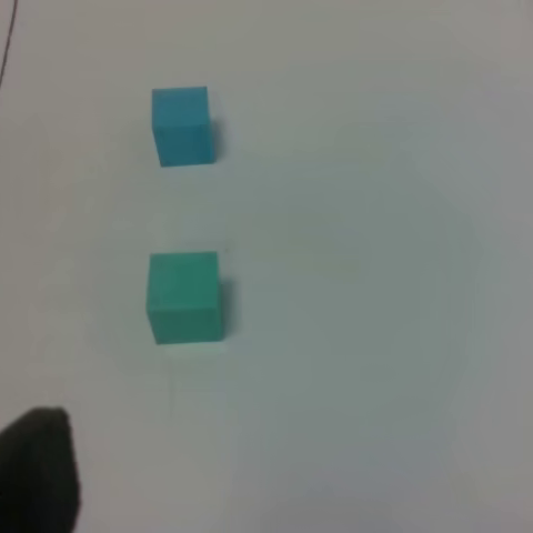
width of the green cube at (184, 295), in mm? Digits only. 43
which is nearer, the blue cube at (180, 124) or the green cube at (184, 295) green cube
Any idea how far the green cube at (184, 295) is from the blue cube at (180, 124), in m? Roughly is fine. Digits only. 0.15
